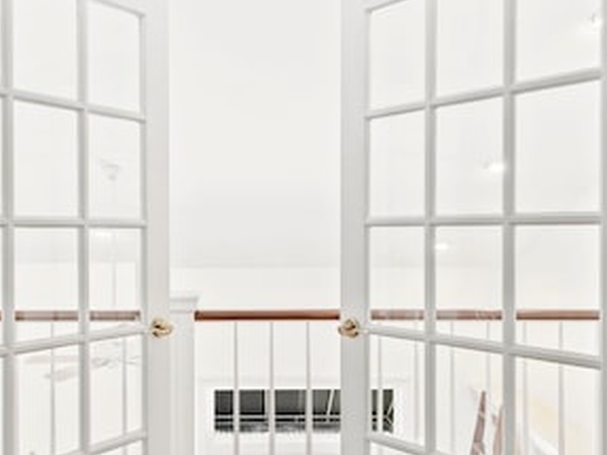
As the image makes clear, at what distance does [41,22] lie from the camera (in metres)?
1.67

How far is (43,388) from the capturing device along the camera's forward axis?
1672 millimetres

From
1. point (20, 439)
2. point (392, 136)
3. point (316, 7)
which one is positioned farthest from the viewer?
point (316, 7)

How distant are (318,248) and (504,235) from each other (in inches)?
99.6

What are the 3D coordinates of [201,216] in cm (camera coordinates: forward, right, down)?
(406, -65, -7)

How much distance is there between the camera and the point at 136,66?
6.40 ft

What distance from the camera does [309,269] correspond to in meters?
4.30

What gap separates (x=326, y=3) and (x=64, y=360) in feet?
7.97

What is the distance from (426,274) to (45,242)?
1035mm

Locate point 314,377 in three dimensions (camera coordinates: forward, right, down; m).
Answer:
(4.82, 0.06, 1.11)

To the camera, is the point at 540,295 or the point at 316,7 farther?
the point at 316,7

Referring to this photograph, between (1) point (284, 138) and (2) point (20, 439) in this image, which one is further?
(1) point (284, 138)

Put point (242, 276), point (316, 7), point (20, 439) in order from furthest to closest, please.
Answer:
point (242, 276)
point (316, 7)
point (20, 439)

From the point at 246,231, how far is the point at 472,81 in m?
2.54

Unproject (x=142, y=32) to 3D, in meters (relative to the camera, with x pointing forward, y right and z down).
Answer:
(1.96, -0.49, -0.59)

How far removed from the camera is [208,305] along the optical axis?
4477 millimetres

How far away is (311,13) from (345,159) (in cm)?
171

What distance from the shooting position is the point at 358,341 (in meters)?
1.98

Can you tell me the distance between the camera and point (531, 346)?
1634mm

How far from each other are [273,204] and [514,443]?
2551mm

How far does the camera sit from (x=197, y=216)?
4058 mm

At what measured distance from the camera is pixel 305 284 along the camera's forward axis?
434cm

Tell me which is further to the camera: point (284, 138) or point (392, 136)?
point (284, 138)
